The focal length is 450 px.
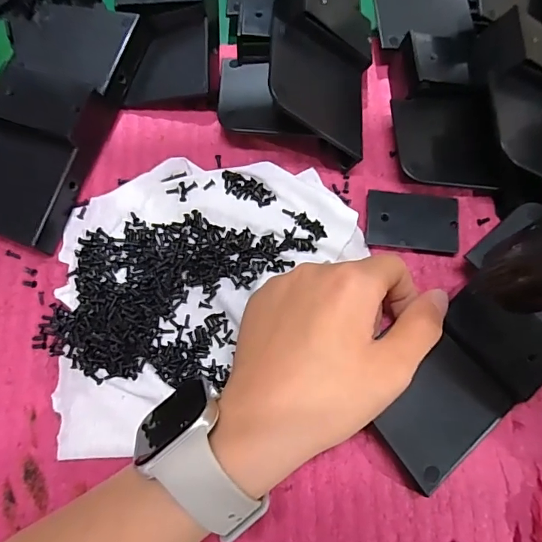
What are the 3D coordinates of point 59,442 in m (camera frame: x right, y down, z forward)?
(-0.112, 0.091, 0.238)

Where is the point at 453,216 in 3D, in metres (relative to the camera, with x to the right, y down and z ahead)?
(0.110, -0.033, 0.273)

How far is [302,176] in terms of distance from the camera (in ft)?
0.938

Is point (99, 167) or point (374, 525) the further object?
point (99, 167)

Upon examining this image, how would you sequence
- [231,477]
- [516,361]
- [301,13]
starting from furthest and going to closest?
[301,13] > [516,361] > [231,477]

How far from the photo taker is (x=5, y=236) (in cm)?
27.7

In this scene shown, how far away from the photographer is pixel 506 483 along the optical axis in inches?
9.24

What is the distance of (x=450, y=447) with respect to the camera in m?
0.224

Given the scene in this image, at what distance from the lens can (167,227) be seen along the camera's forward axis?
27.5 centimetres

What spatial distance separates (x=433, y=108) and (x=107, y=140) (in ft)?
0.684

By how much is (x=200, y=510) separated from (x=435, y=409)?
12.7cm

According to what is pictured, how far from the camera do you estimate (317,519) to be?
230 mm

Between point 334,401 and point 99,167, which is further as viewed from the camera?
point 99,167

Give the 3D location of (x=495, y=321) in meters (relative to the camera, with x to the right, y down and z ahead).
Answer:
(0.117, 0.026, 0.234)

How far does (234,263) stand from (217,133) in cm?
9.4

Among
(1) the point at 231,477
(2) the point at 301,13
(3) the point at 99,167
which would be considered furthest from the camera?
(3) the point at 99,167

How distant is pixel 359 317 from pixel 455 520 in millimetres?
127

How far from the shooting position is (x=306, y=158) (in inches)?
11.55

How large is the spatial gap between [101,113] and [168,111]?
43 mm

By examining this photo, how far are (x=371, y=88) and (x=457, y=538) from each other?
275mm

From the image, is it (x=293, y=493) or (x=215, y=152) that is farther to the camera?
(x=215, y=152)

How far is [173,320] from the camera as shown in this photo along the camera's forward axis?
0.848 ft

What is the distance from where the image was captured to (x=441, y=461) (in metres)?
0.221
